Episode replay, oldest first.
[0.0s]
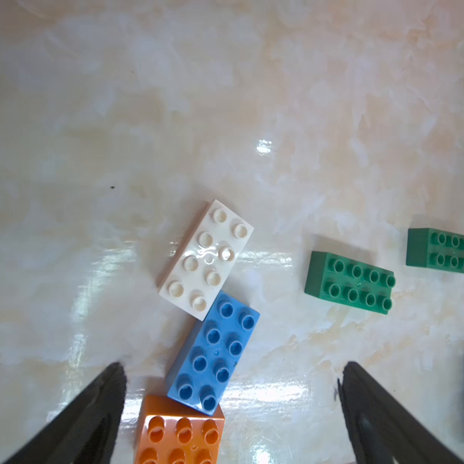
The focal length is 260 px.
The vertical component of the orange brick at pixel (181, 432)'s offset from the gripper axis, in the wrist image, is 75 mm down.
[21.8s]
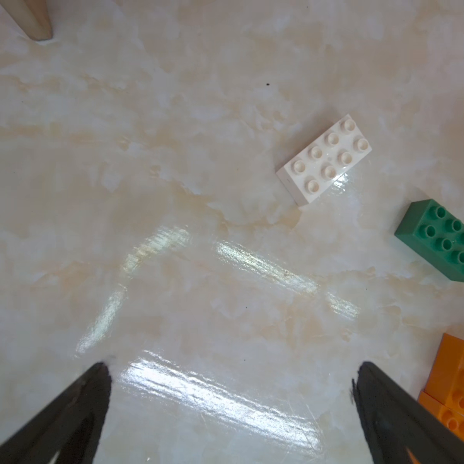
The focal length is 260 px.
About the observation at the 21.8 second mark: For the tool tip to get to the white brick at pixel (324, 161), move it 63 mm to the right, 43 mm up and 124 mm forward.
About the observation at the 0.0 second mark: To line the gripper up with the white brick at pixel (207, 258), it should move 18 mm to the left and 0 mm up.
